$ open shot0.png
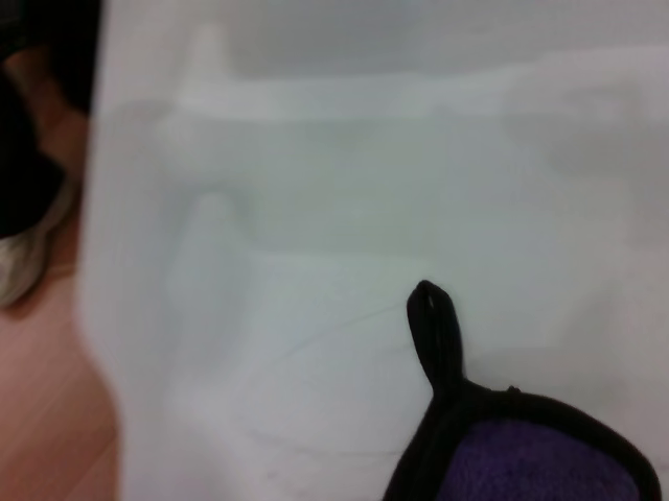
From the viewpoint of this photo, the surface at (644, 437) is 23 cm away.
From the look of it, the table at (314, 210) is 29 cm from the camera.
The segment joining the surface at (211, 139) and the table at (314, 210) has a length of 7 cm.
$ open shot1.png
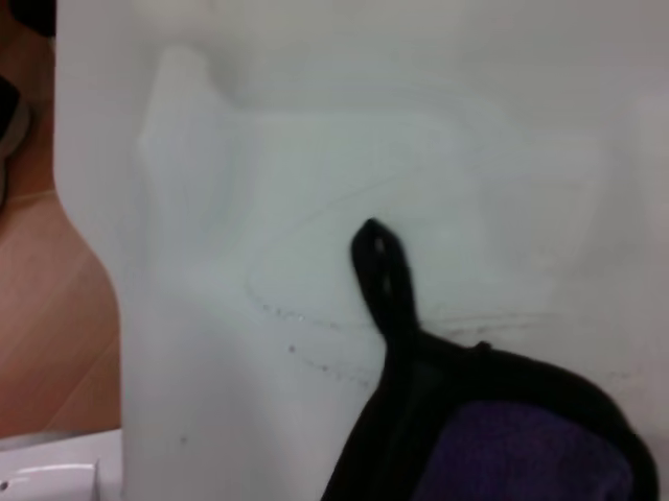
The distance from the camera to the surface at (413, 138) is 25 cm.
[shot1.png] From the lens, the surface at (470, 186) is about 24 cm away.
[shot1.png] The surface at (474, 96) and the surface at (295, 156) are 7 cm apart.
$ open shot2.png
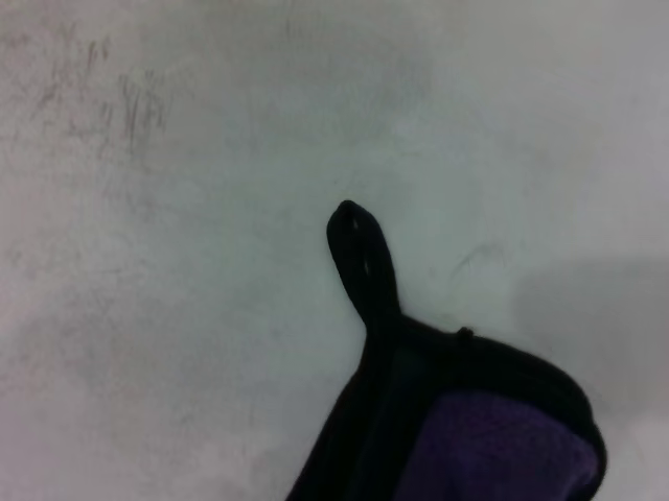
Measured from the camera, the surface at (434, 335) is 20 cm away.
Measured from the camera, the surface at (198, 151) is 20 cm away.
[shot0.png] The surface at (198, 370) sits 27 cm from the camera.
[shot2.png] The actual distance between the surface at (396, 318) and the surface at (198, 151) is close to 8 cm.
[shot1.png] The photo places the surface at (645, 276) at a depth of 23 cm.
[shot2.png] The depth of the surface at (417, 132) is 21 cm.
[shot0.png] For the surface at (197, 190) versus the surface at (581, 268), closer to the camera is the surface at (581, 268).
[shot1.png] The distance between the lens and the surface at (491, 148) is 24 cm.
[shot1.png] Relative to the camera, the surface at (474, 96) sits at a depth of 25 cm.
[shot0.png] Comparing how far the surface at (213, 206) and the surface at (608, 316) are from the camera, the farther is the surface at (213, 206).
